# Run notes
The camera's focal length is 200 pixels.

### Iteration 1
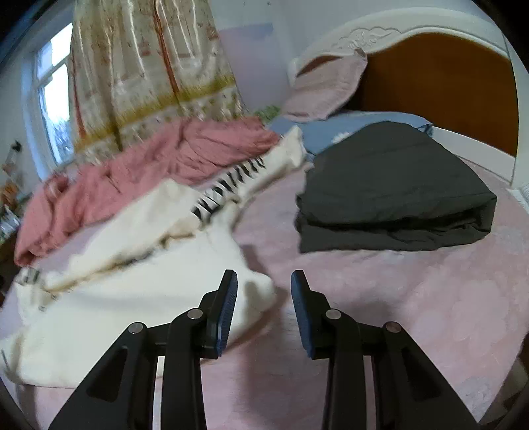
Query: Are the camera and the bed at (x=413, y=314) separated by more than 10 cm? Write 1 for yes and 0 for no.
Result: 1

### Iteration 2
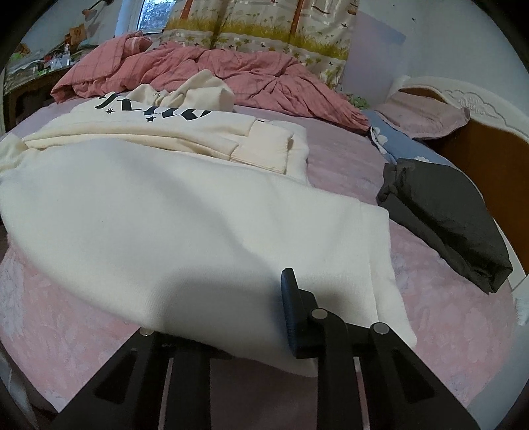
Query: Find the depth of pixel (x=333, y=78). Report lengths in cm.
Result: 101.5 cm

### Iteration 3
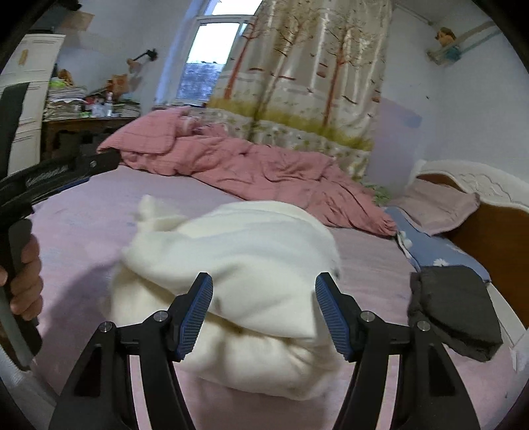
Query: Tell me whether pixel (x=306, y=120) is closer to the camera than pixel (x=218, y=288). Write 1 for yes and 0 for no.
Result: 0
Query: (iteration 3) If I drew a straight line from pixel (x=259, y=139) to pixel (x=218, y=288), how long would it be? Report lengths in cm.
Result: 131.5 cm
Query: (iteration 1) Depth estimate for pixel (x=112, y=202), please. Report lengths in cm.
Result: 56.1 cm
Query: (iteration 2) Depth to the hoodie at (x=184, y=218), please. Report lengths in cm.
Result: 12.1 cm
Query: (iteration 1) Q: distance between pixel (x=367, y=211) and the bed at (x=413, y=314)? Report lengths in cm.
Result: 12.1 cm
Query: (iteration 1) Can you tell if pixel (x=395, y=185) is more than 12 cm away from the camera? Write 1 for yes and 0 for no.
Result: 1
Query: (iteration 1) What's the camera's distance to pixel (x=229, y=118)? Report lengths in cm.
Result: 118.9 cm
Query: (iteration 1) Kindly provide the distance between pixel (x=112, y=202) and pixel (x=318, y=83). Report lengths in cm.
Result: 96.6 cm
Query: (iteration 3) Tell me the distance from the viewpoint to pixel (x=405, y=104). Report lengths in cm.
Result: 107.0 cm
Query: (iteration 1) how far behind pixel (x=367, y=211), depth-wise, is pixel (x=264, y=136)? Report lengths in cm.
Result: 41.1 cm
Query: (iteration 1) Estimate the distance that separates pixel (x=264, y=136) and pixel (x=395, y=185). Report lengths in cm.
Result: 49.8 cm
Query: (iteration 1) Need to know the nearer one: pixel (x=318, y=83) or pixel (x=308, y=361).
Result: pixel (x=308, y=361)
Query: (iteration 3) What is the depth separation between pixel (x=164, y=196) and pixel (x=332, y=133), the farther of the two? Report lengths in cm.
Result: 64.5 cm
